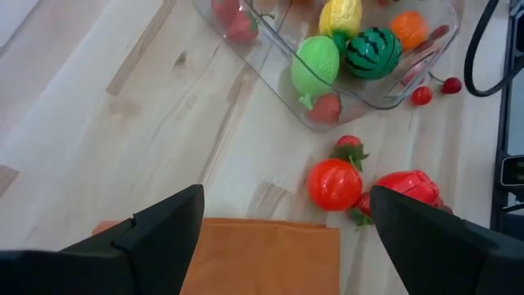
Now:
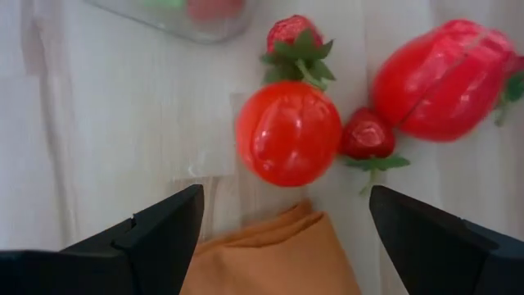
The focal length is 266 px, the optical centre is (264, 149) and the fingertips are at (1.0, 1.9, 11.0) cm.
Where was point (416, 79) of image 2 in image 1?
[397, 187]
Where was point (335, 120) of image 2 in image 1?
[359, 187]
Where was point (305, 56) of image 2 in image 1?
[354, 155]
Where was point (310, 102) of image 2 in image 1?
[352, 173]
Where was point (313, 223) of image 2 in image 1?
[331, 229]
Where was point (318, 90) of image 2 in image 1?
[356, 171]
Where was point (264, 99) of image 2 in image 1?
[329, 164]
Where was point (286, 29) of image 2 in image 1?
[350, 140]
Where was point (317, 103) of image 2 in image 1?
[354, 175]
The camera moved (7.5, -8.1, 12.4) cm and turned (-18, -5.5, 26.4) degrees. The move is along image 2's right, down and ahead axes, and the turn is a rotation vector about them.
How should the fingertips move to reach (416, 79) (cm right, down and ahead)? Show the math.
Match in image 1: (397, 187)
Lens distortion: small
With the camera's turn undone = (397, 187) rotated by (18, 5.5, -26.4) degrees = (420, 29)
Shift in y = 29 - 79 = -50 px
Pixels from centre = 29 - 149 = -120 px
Depth = (focal length * move down - pixels from centre * move ahead) / shift = (266 * (-8.1) - (-120) * 12.4) / (-50) = (-2154.6 - (-1488)) / (-50) = -666.6 / (-50) = 13.3 cm
Right of the camera = (x - centre x) * depth / focal length = (416 - 264) * 13.3 / 266 = 7.6 cm
Down from the camera = (y - centre y) * depth / focal length = (79 - 149) * 13.3 / 266 = -3.5 cm
From the fingertips = (right, down, depth) - fingertips = (7.6, -3.5, 13.3) - (1.0, 1.9, 11.0) = (6.6, -5.4, 2.3) cm
If I closed now, would that point be between the fingertips? no
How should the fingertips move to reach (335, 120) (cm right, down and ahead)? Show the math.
Match in image 1: (359, 187)
Lens distortion: small
With the camera's turn undone = (359, 187) rotated by (18, 5.5, -26.4) degrees = (380, 49)
Shift in y = 49 - 120 = -71 px
Pixels from centre = 49 - 149 = -100 px
Depth = (focal length * move down - pixels from centre * move ahead) / shift = (266 * (-8.1) - (-100) * 12.4) / (-71) = (-2154.6 - (-1240)) / (-71) = -914.6 / (-71) = 12.9 cm
Right of the camera = (x - centre x) * depth / focal length = (335 - 264) * 12.9 / 266 = 3.4 cm
Down from the camera = (y - centre y) * depth / focal length = (120 - 149) * 12.9 / 266 = -1.4 cm
From the fingertips = (right, down, depth) - fingertips = (3.4, -1.4, 12.9) - (1.0, 1.9, 11.0) = (2.4, -3.3, 1.9) cm
If I closed now, would that point be between the fingertips? no
